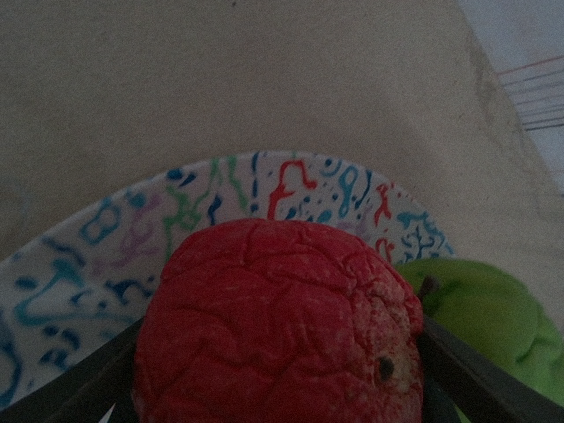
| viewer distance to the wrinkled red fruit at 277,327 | 6.5 centimetres |
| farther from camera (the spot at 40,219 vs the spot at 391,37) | the spot at 391,37 |
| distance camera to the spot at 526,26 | 18.2 centimetres |
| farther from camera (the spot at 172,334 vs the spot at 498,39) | the spot at 498,39 |
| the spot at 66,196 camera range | 9.1 centimetres |
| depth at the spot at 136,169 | 10.0 centimetres |
